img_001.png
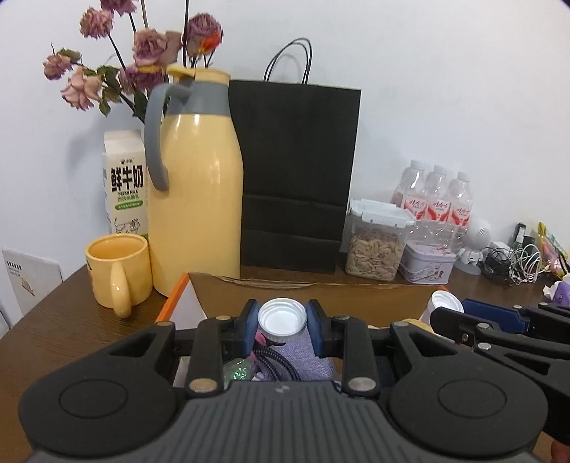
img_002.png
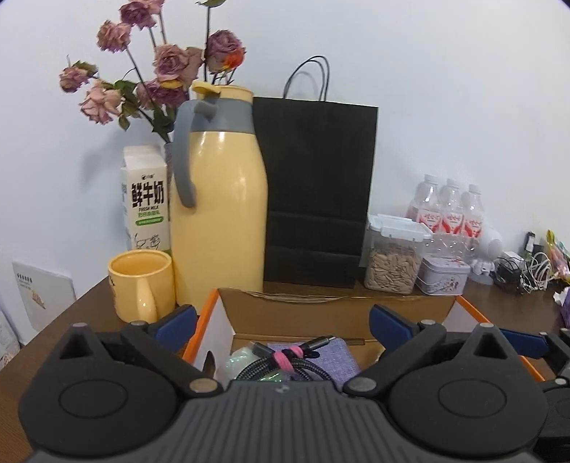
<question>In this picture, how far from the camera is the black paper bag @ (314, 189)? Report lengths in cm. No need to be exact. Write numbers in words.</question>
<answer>Forty-five centimetres.</answer>
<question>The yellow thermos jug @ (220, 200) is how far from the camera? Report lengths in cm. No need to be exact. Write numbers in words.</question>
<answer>Thirty-two centimetres.</answer>
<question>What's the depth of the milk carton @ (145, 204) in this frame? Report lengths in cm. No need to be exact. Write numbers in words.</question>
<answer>Forty-one centimetres.</answer>
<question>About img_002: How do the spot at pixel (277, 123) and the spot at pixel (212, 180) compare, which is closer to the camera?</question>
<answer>The spot at pixel (212, 180).</answer>
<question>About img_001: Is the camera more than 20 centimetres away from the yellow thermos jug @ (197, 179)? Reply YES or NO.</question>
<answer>YES.</answer>
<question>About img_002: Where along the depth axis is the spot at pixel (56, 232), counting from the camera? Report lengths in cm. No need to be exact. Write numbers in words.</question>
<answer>Sixty-two centimetres.</answer>
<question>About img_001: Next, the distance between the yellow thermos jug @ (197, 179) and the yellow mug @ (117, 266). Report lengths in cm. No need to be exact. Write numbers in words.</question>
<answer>Fifteen centimetres.</answer>
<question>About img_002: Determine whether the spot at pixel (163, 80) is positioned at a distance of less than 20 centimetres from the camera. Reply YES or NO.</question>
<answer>NO.</answer>
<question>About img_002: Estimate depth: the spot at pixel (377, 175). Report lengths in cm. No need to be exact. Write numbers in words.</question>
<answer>Fifty-five centimetres.</answer>
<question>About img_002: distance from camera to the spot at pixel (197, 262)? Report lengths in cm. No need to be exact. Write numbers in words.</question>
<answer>Thirty-four centimetres.</answer>
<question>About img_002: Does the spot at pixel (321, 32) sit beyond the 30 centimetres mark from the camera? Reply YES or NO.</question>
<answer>YES.</answer>
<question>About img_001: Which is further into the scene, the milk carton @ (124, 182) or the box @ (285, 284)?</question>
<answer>The milk carton.</answer>
